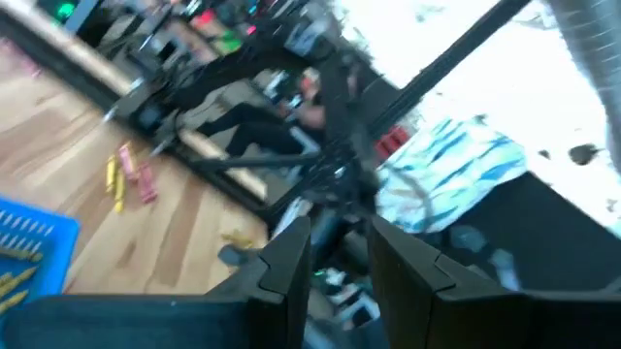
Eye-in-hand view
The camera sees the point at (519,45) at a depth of 3.075 meters.
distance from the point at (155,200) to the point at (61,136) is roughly 0.169 meters
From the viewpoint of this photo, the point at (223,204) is 0.705 meters away.
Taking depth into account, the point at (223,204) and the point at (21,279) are 0.406 meters apart.
